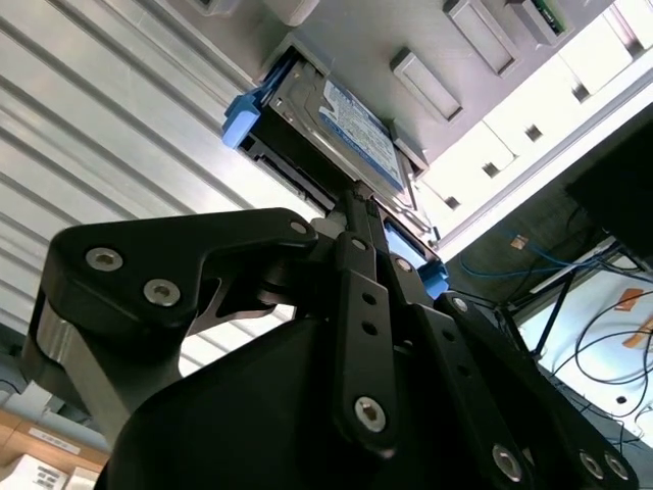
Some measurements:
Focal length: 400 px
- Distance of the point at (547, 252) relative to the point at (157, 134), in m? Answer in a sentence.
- The vector from the point at (157, 134) to the point at (547, 252) has a length of 1.320 m.
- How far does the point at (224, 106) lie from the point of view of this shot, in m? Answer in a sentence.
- The distance between the lens and the point at (224, 106) is 0.303 m.
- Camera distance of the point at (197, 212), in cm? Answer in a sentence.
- The point at (197, 212) appears at a camera distance of 36.3 cm.
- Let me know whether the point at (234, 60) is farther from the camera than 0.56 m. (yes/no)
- No
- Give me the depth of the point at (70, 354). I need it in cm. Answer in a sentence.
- The camera is separated from the point at (70, 354) by 7.7 cm.
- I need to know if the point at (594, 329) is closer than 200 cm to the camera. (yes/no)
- Yes
